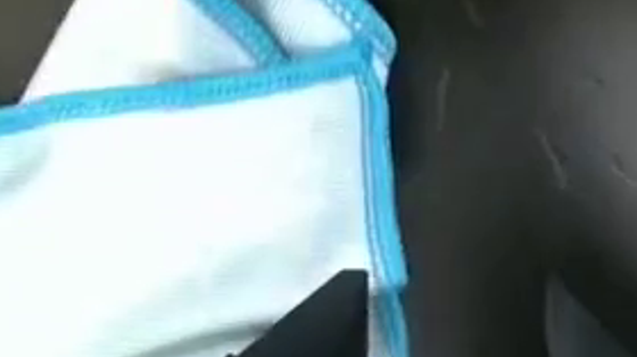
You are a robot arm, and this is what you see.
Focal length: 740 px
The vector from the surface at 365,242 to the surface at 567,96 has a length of 5.7 cm.
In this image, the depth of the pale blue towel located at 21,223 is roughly 16.8 cm.
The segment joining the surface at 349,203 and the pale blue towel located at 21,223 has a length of 7.3 cm.
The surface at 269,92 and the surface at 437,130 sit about 4.1 cm from each other.
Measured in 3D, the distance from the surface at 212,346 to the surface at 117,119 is 5.4 cm.
